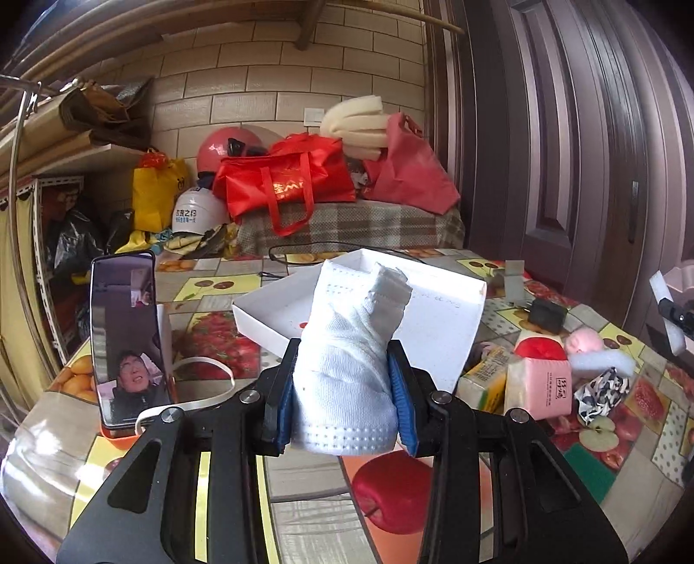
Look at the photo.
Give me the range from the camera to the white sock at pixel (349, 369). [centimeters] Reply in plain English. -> 8.5 centimetres or so.
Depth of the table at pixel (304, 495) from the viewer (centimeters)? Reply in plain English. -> Maybe 14.7 centimetres.
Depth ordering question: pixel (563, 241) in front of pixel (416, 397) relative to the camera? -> no
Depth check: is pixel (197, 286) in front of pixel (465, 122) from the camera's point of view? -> yes
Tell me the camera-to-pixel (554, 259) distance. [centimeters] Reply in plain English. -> Estimated at 67.3 centimetres.
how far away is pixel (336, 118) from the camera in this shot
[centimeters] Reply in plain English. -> 82.0 centimetres.
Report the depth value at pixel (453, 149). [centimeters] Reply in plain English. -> I'd estimate 86.3 centimetres.
